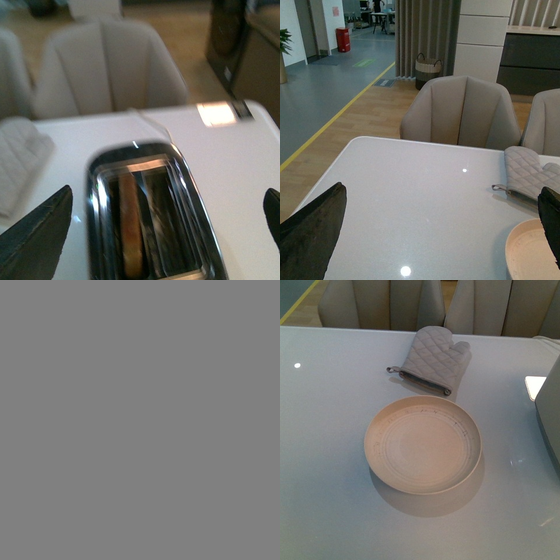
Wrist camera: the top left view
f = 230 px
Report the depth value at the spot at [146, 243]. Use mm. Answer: 280 millimeters from the camera.
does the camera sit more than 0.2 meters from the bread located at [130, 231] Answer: Yes
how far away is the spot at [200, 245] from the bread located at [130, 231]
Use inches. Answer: 3.3 inches or so.
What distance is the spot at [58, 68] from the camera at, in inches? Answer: About 28.6 inches.
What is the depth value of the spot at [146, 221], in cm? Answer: I'd say 29.8 centimeters.
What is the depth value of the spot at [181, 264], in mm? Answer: 268 millimeters.
